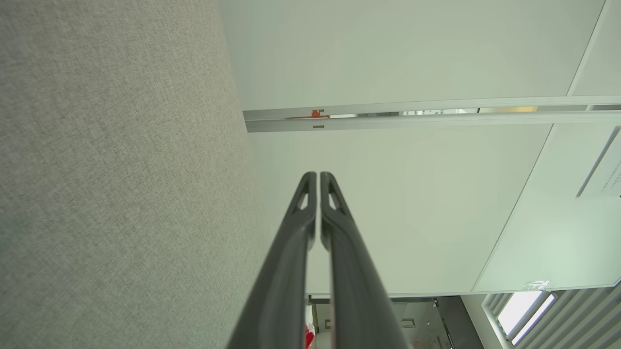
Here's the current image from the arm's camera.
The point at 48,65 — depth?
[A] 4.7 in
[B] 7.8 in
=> A
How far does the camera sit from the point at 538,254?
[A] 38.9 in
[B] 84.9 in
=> A
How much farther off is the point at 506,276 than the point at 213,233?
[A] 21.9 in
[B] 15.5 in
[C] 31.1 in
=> C
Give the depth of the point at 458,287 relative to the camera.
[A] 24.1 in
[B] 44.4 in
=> B
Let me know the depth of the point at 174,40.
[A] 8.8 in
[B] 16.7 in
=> A
